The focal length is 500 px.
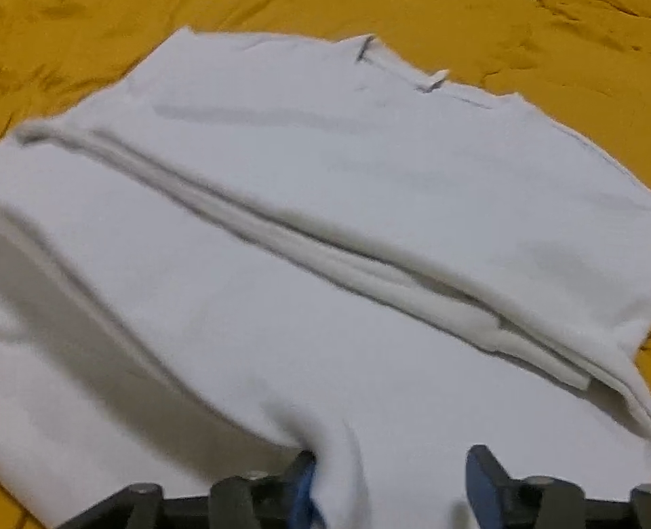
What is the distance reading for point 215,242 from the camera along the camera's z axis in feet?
0.93

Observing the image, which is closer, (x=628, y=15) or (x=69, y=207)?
(x=69, y=207)

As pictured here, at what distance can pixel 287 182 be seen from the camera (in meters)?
0.32

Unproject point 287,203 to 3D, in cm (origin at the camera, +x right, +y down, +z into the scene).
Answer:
(-2.3, -3.7, 30.3)

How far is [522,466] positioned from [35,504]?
19.1 centimetres

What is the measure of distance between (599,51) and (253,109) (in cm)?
50.6

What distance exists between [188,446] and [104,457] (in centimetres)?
3.4

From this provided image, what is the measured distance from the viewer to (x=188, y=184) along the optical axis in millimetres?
320

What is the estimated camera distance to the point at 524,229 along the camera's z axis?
0.30 m

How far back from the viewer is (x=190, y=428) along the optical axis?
0.17m

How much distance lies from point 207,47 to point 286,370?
1.312 ft

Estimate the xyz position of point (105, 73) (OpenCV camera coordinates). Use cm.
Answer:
(-22.4, -19.5, 45.0)

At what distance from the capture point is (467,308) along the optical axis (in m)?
0.24

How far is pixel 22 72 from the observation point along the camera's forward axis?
1.512 feet

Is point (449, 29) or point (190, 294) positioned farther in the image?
point (449, 29)

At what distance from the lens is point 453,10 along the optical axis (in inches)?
25.61

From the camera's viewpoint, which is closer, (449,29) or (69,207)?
(69,207)

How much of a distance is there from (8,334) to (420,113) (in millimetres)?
341

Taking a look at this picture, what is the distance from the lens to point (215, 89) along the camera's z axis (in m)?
0.42

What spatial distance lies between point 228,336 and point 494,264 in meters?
0.15

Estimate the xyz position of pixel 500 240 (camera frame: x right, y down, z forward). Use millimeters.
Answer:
(104, -16, 292)

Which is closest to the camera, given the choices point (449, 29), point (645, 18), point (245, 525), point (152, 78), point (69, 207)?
point (245, 525)

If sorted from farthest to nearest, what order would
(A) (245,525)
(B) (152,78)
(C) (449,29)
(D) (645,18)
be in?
1. (D) (645,18)
2. (C) (449,29)
3. (B) (152,78)
4. (A) (245,525)
